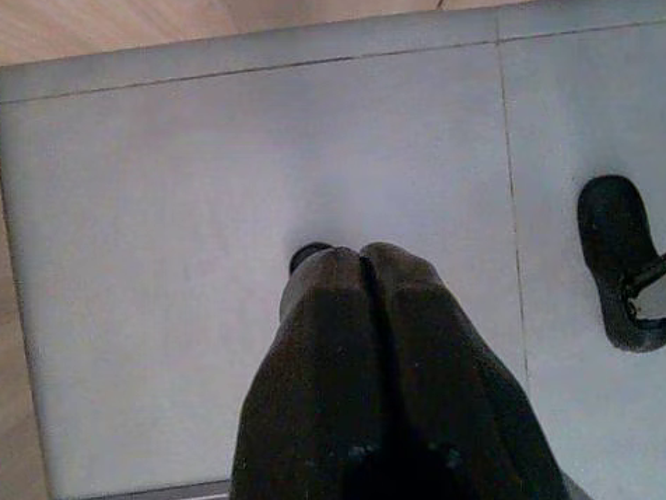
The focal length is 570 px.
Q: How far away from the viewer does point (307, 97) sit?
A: About 63.5 centimetres from the camera.
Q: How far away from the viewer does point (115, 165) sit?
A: About 65.2 centimetres from the camera.
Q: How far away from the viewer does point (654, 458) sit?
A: About 67.0 centimetres from the camera.
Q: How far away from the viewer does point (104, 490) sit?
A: About 69.3 centimetres from the camera.
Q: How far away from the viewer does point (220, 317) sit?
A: About 66.5 centimetres from the camera.
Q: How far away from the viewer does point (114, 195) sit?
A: About 65.6 centimetres from the camera.
